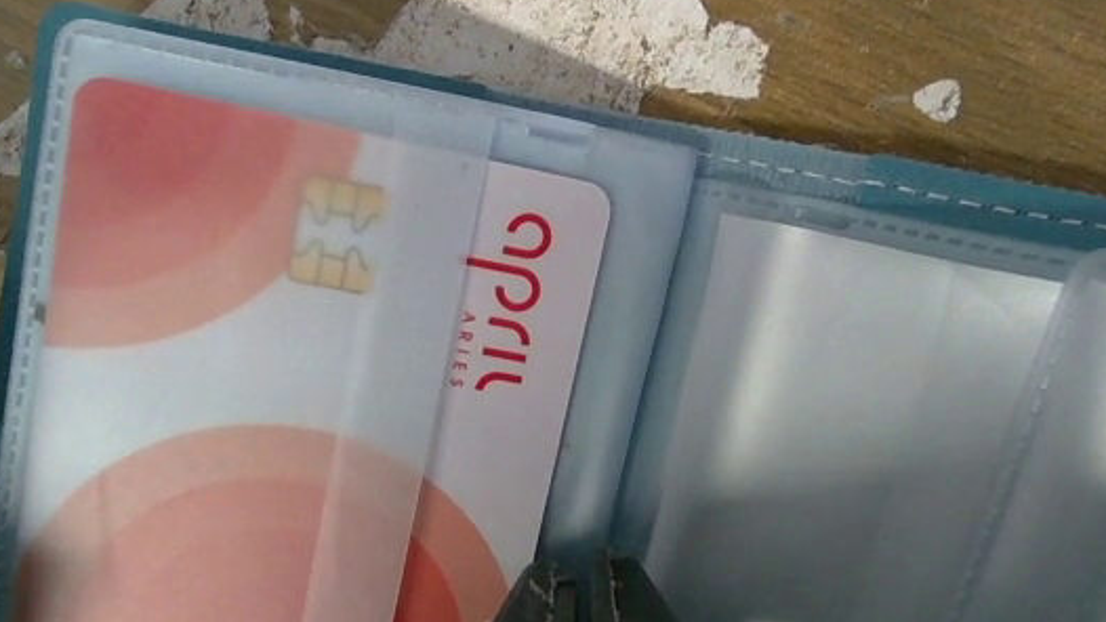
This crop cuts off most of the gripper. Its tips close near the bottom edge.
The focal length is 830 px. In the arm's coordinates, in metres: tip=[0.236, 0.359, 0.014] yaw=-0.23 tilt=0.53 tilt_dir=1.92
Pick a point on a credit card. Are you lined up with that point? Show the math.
Credit card: at (261, 427)
Spot straight below the gripper: (583, 607)
Error right in the image ≈ -0.031 m
Error up in the image ≈ 0.022 m
Image right, in the arm's axes = (cos(yaw), sin(yaw)) = (cos(-0.23), sin(-0.23)) = (0.974, -0.228)
Image up, in the arm's axes = (-sin(yaw), cos(yaw)) = (0.228, 0.974)
Move = error right * image right + error up * image up = -0.031 * (0.974, -0.228) + 0.022 * (0.228, 0.974) = (-0.025, 0.028) m
Target = tip + move = (0.236, 0.359) + (-0.025, 0.028) = (0.211, 0.387) m
Distance to move = sqrt((-0.025)^2 + 0.028^2) = 0.038 m
Lined up (within 0.02 m)? 0.038 >= 0.02, so no
